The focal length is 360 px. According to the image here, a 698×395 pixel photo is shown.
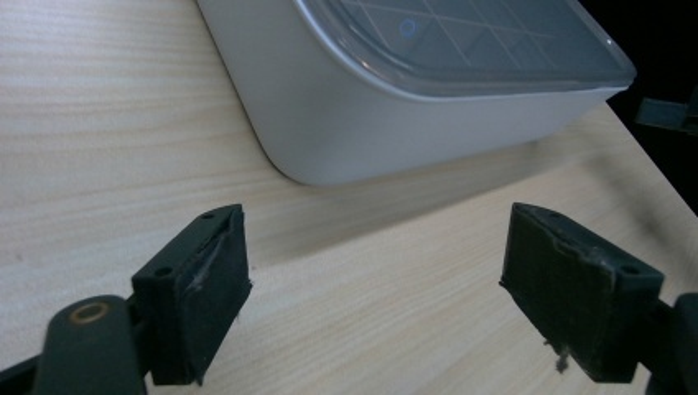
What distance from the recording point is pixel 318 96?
13.2 cm

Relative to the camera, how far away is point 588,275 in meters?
0.07

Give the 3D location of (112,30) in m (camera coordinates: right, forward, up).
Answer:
(-0.115, 0.172, 0.081)

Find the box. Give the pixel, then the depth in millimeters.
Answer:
(395, 106), 130 millimeters

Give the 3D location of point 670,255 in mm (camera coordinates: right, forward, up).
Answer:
(344, 380, -62)

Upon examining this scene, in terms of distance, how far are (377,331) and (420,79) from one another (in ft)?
0.36

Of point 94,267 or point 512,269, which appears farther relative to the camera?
point 94,267

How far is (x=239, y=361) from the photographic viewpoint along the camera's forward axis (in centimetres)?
13.1

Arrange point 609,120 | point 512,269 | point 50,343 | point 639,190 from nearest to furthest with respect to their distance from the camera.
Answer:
point 50,343 < point 512,269 < point 639,190 < point 609,120

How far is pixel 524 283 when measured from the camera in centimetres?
8.9

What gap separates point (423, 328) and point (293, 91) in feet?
0.42

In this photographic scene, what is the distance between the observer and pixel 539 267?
83 mm

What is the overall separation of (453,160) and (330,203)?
0.387ft

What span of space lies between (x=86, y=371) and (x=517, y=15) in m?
0.34

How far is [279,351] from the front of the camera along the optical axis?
14.0 cm

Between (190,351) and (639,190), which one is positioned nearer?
(190,351)

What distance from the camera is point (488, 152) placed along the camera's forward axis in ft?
0.96

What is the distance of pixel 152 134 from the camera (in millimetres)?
157
